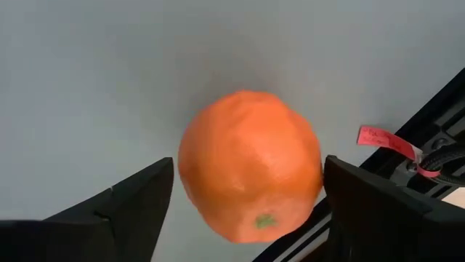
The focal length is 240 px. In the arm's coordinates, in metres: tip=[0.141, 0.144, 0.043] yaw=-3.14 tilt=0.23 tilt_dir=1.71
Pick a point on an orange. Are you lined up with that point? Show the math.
Orange: pixel (250, 164)
Where the gripper would land: (253, 169)
Offset right in the picture ≈ -0.004 m
Offset up in the picture ≈ 0.019 m
Picture right, in the arm's axes = (cos(yaw), sin(yaw)) = (cos(-3.14), sin(-3.14)) = (-1.000, -0.002)
Picture up, in the arm's axes = (-sin(yaw), cos(yaw)) = (0.002, -1.000)
Move = offset right × picture right + offset up × picture up = -0.004 × (-1.000, -0.002) + 0.019 × (0.002, -1.000) = (0.004, -0.019) m
New position = tip + move = (0.141, 0.144) + (0.004, -0.019) = (0.145, 0.125) m
Distance to move = √(0.004² + (-0.019)²) = 0.019 m
Lined up (within 0.02 m)? 0.019 < 0.02, so yes
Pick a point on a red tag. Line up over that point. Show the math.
Red tag: pixel (385, 140)
Where the gripper would land: (253, 169)
Offset right in the picture ≈ 0.097 m
Offset up in the picture ≈ -0.020 m (as if seen from straight overhead; perspective puts the point's pixel above the landing spot)
Picture right, in the arm's axes = (cos(yaw), sin(yaw)) = (cos(-3.14), sin(-3.14)) = (-1.000, -0.002)
Picture up, in the arm's axes = (-sin(yaw), cos(yaw)) = (0.002, -1.000)
Move = offset right × picture right + offset up × picture up = 0.097 × (-1.000, -0.002) + (-0.020) × (0.002, -1.000) = (-0.097, 0.020) m
New position = tip + move = (0.141, 0.144) + (-0.097, 0.020) = (0.044, 0.164) m
Distance to move = √((-0.097)² + 0.020²) = 0.099 m
Lined up before moving (within 0.02 m)? 0.099 ≥ 0.02, so no
